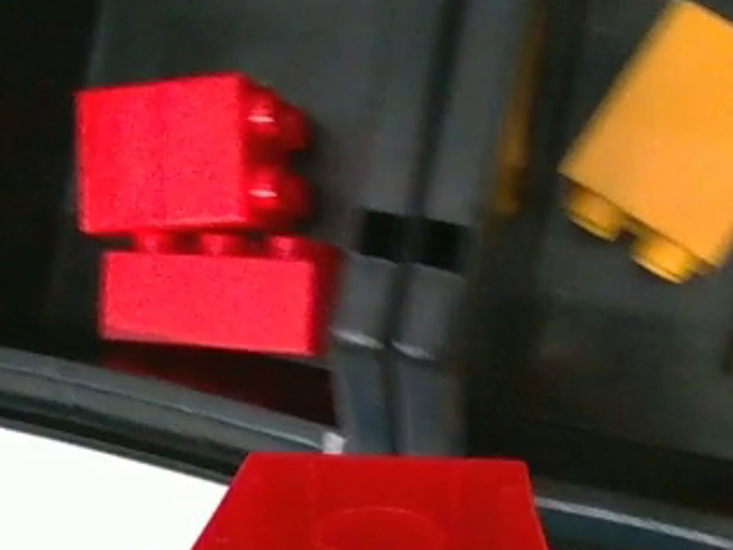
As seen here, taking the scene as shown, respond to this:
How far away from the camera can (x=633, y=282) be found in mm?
199

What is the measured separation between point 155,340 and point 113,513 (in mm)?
62

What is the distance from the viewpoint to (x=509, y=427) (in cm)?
19.8

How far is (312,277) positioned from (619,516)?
7.3 centimetres

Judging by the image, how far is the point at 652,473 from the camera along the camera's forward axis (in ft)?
0.590

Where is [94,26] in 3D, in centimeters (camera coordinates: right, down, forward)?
(-7.0, -6.4, 23.6)

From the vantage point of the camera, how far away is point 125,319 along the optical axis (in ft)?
0.645

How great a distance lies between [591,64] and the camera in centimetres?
20.3

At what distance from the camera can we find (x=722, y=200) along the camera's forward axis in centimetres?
16.5

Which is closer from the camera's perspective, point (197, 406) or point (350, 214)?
point (197, 406)

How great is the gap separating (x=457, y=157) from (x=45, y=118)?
0.430ft

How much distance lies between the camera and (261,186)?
193 mm

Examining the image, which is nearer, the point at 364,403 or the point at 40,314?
the point at 364,403

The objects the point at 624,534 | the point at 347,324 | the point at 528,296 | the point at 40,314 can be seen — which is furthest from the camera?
the point at 40,314

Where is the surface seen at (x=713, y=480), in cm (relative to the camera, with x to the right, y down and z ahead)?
(6.8, 4.1, 18.1)

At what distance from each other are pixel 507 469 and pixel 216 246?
0.118 metres

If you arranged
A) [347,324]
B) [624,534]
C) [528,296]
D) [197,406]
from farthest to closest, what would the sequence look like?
1. [528,296]
2. [197,406]
3. [624,534]
4. [347,324]

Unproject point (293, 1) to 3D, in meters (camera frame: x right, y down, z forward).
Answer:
(-0.018, -0.066, 0.223)

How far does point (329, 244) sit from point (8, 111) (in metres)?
0.080

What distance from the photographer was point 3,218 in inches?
8.50

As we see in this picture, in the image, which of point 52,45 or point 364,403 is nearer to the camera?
point 364,403

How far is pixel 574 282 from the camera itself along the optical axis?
7.95 inches

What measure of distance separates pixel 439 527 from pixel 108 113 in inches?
5.85
